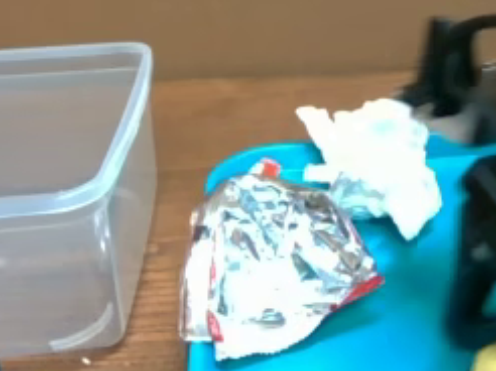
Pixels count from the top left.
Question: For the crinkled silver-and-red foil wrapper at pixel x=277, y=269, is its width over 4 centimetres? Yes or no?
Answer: yes

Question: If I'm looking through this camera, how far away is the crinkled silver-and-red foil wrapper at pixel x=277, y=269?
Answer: ~31.5 centimetres

